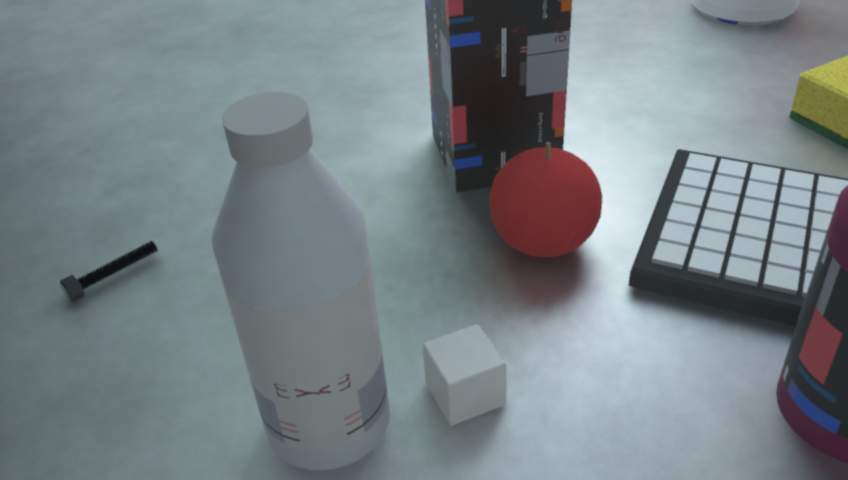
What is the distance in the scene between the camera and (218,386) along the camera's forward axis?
15.94 inches

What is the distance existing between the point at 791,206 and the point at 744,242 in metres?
0.050

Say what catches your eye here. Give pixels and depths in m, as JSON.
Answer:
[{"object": "bottle", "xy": [300, 288], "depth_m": 0.294}]

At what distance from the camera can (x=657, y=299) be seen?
0.435 m

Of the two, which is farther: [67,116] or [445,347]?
[67,116]

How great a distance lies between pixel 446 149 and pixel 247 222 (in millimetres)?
259

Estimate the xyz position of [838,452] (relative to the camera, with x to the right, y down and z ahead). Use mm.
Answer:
(180, 92, 348)

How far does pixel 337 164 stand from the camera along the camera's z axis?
558 mm

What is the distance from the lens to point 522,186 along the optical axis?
43.5 centimetres

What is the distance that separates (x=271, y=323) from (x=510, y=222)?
176 millimetres

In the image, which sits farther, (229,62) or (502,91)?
(229,62)

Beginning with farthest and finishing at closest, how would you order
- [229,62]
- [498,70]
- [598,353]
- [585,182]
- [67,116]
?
[229,62], [67,116], [498,70], [585,182], [598,353]

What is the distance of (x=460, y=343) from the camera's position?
37.8 centimetres

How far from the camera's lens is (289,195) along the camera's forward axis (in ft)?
0.934

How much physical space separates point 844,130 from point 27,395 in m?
0.518

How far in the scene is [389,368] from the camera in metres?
0.408

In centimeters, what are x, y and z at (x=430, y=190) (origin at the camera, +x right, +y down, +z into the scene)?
(0.4, -3.2, 52.7)

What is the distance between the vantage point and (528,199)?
1.416ft
